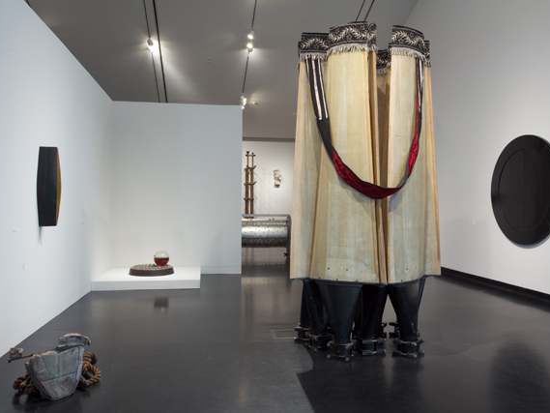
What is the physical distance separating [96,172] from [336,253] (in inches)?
142

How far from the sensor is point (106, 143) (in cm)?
536

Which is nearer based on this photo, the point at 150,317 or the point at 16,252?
the point at 16,252

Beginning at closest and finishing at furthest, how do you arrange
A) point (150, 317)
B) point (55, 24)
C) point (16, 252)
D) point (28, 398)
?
point (28, 398), point (16, 252), point (150, 317), point (55, 24)

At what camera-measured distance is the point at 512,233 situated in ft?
15.5

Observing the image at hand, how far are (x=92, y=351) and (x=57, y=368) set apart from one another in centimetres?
64

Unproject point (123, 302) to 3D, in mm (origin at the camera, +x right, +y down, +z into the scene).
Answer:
(-1426, 901, 3873)

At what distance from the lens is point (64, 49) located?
368cm

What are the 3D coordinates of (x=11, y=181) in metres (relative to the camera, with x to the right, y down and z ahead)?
(-1.67, -0.16, 2.63)

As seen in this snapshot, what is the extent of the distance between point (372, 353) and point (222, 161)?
4116mm

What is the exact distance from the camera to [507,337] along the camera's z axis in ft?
9.08

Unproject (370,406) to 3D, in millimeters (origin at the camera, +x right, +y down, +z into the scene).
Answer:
(403, 841, 1704)

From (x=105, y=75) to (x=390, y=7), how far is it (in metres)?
5.89

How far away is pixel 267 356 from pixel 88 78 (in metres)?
3.68

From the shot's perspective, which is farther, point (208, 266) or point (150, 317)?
point (208, 266)

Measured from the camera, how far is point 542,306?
3920 millimetres

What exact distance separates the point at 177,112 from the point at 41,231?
317 centimetres

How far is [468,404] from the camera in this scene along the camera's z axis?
172 centimetres

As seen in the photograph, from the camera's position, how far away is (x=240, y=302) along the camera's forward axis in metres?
3.85

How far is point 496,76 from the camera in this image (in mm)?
5115

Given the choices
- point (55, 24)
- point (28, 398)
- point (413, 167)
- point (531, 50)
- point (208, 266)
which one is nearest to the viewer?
point (28, 398)

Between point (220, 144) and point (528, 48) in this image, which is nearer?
point (528, 48)

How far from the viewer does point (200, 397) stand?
1806mm
